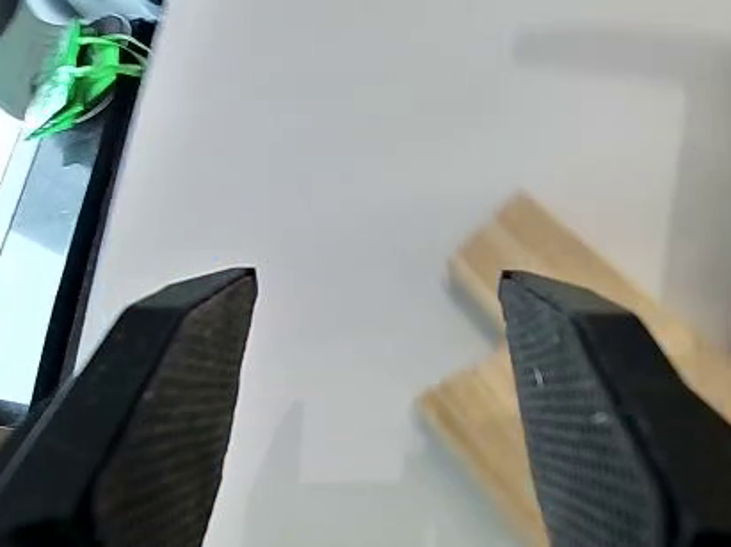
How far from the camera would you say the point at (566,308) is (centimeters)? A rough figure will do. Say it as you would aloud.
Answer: seven centimetres
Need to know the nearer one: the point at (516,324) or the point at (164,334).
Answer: the point at (164,334)
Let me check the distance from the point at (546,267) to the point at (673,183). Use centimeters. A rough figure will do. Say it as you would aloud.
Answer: five centimetres
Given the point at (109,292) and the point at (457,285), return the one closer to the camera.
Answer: the point at (457,285)
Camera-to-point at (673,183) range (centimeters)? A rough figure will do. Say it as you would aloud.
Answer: nineteen centimetres
